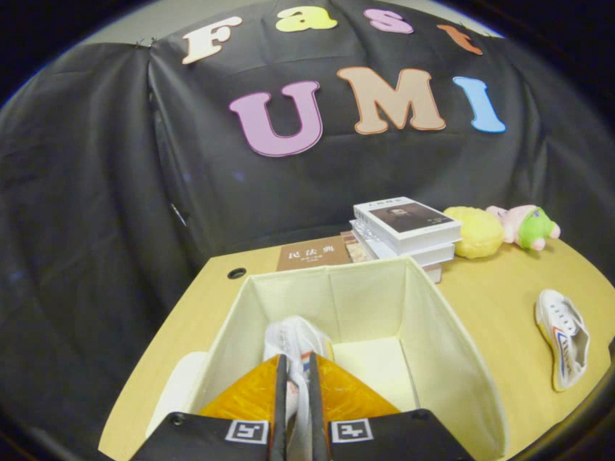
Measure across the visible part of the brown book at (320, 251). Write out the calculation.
Physical span ≈ 17.7 cm
Endpoints: (279, 256), (347, 249)
Span in pixels = sqrt((347 - 279)^2 + (256 - 249)^2) = 68 px
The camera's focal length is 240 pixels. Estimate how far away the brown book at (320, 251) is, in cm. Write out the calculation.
Depth = focal length * physical span / span in pixels = 240 * 17.7 / 68 = 62.5 cm
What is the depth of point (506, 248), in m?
0.48
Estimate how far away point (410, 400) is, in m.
0.22
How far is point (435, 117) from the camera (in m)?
0.64
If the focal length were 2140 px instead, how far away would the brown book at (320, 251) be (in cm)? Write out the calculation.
Depth = focal length * physical span / span in pixels = 2140 * 17.7 / 68 = 557.0 cm
